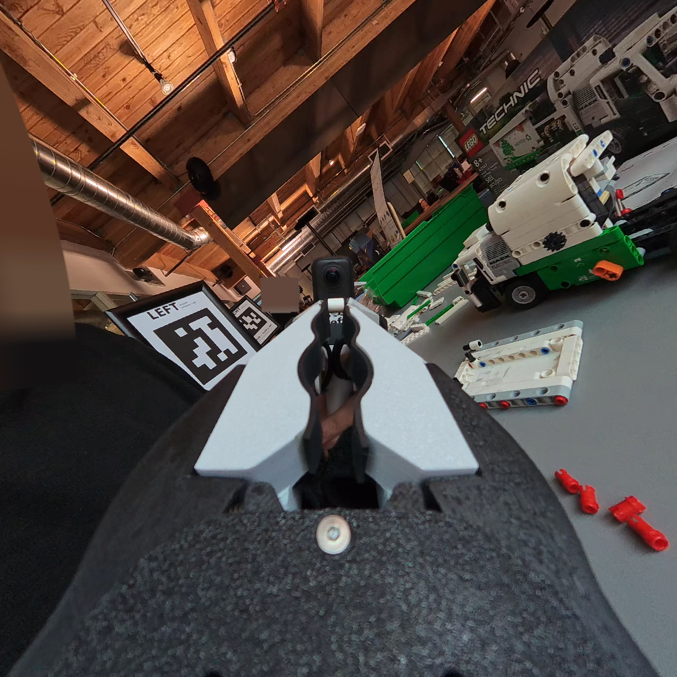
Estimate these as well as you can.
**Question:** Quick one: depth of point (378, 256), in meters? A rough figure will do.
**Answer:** 1.59

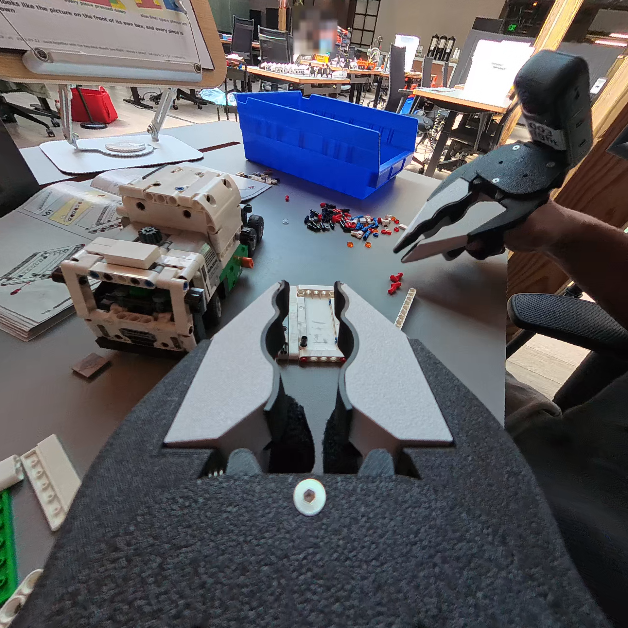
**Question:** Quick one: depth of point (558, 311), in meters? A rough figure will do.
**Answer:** 0.37

